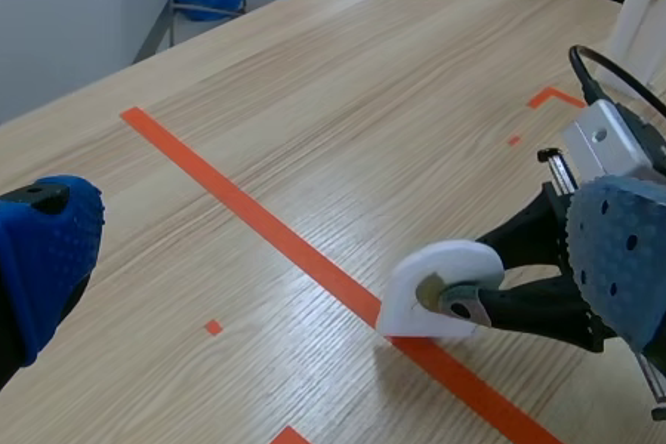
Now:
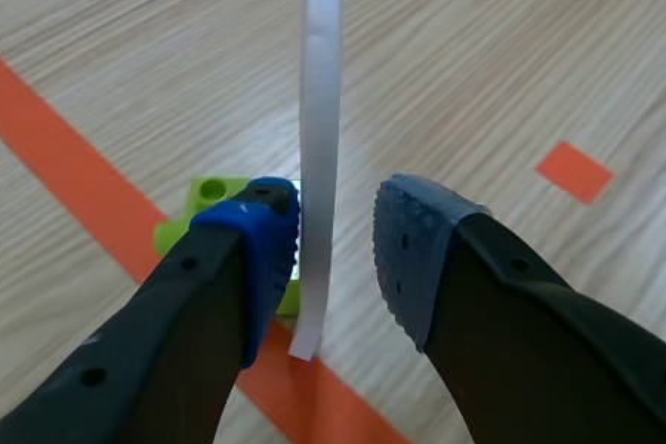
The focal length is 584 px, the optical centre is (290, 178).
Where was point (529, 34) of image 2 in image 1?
[489, 175]
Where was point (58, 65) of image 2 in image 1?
[265, 190]
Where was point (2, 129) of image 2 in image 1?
[247, 220]
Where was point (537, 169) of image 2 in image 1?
hidden
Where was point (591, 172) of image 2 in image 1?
hidden
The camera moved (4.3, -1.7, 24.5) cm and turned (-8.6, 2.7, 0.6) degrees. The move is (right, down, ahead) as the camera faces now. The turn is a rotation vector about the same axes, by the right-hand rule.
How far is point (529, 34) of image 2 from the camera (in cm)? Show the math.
Match in image 1: (489, 175)
Lens distortion: small
Without the rotation = (489, 175) rotated by (8.6, -2.7, -0.6) degrees = (460, 85)
Parallax in x = 460 - 529 = -69 px
Pixels from centre = 460 - 290 = 170 px
Depth = (focal length × move right - pixels from centre × move ahead) / parallax = (584 × 4.3 - 170 × 24.5) / (-69) = (2511.2 - 4165) / (-69) = -1653.8 / (-69) = 24.0 cm
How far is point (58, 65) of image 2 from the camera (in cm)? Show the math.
Match in image 1: (265, 190)
Lens distortion: small
Without the rotation = (265, 190) rotated by (8.6, -2.7, -0.6) degrees = (237, 102)
Parallax in x = 237 - 58 = 179 px
Pixels from centre = 237 - 290 = -53 px
Depth = (focal length × move right - pixels from centre × move ahead) / parallax = (584 × 4.3 - (-53) × 24.5) / 179 = (2511.2 - (-1298.5)) / 179 = 3809.7 / 179 = 21.3 cm
